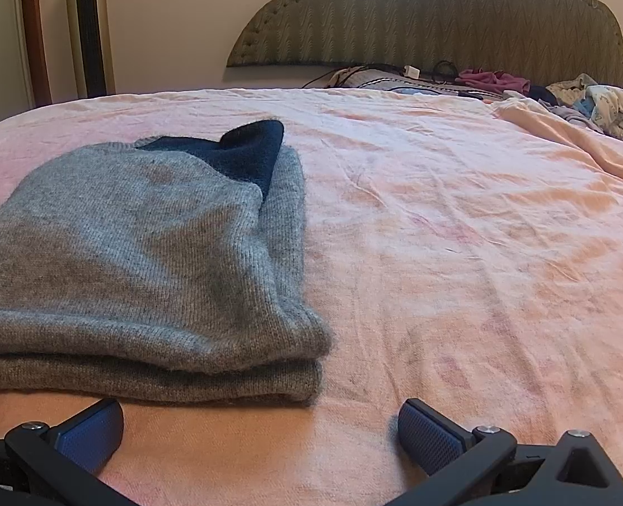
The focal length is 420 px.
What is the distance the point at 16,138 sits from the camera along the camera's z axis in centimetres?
50.6

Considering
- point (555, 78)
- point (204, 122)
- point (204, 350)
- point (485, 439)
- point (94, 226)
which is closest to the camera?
point (485, 439)

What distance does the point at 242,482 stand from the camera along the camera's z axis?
11.4 centimetres

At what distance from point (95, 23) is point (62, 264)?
130.2cm

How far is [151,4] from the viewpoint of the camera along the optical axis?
4.056 feet

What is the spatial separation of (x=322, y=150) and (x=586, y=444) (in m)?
0.363

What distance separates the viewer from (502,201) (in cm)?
30.8

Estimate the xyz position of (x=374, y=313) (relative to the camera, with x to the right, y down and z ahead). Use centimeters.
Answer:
(2.9, 2.7, 18.9)

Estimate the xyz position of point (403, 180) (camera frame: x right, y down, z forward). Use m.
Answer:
(0.077, -0.061, 0.338)

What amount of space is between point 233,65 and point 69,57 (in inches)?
25.25

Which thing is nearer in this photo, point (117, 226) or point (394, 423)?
point (394, 423)

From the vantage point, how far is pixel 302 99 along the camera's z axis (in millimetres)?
661

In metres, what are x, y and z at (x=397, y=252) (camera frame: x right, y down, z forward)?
(0.049, -0.001, 0.237)

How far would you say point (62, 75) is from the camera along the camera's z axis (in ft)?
4.308

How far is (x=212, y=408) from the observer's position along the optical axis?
0.139m

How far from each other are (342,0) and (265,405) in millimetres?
1508

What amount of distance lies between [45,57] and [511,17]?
181.1 cm

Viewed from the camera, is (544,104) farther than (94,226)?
Yes

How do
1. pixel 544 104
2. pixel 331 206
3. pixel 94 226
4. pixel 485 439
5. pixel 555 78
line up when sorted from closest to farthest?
1. pixel 485 439
2. pixel 94 226
3. pixel 331 206
4. pixel 544 104
5. pixel 555 78

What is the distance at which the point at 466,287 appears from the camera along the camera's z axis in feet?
0.685

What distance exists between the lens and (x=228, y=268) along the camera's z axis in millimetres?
155

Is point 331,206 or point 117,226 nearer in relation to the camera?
point 117,226

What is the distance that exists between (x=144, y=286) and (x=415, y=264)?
0.462ft
